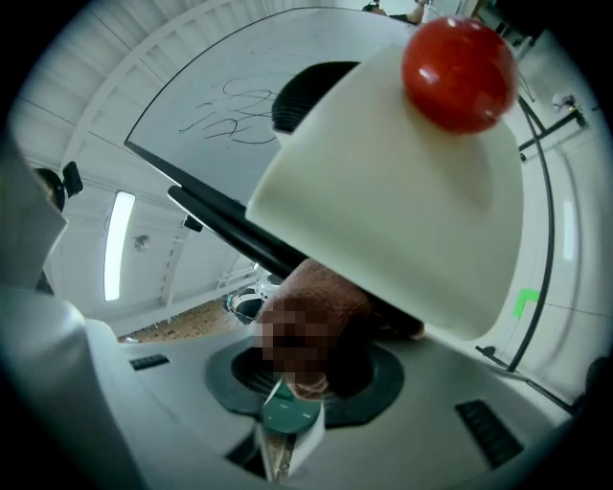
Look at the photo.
* **pixel (x=225, y=327) distance to camera:** 2.27 m
* **sensor-to-pixel (x=230, y=327) distance:** 2.34 m
* **farthest of pixel (x=194, y=308) and pixel (x=213, y=256):** pixel (x=213, y=256)
* **distance from camera to pixel (x=188, y=193):** 0.14 m
* **pixel (x=234, y=258) vs pixel (x=179, y=330) depth delta:** 1.97 m
* **dist pixel (x=194, y=308) to pixel (x=225, y=327):** 0.69 m
